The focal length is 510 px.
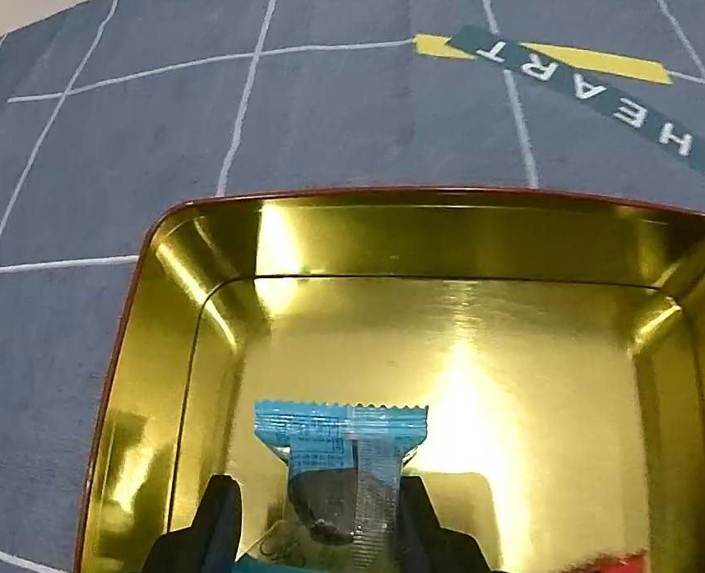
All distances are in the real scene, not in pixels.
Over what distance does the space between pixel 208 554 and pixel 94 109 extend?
250 mm

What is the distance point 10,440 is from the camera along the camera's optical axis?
0.519ft

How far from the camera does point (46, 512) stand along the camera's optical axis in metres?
0.144

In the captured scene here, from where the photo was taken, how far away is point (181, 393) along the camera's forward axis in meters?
0.150

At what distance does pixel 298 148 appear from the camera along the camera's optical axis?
207mm

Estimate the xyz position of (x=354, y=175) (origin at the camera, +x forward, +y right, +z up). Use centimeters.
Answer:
(19.6, 0.1, 4.3)

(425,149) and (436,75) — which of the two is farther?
(436,75)

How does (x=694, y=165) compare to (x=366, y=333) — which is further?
(x=694, y=165)

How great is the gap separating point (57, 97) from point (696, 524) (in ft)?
1.218

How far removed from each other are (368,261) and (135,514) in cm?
10.3

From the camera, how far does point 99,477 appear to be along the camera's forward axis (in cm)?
10.2

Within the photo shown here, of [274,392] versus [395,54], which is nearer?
[274,392]

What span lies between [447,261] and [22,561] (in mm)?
183

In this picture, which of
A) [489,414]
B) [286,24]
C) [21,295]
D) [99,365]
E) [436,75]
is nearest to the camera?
[489,414]

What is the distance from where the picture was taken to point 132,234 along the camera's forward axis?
19.6 centimetres

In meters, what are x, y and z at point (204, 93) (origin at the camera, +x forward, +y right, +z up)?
(0.233, -0.071, 0.098)

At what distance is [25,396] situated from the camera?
6.56 inches

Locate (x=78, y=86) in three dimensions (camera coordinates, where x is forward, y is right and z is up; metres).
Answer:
(0.259, -0.161, 0.127)

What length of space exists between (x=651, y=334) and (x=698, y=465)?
47 mm

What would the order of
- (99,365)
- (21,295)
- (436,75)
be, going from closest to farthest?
(99,365)
(21,295)
(436,75)

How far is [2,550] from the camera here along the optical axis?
0.137 m

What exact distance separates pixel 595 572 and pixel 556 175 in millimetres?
144

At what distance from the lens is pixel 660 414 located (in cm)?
14.0
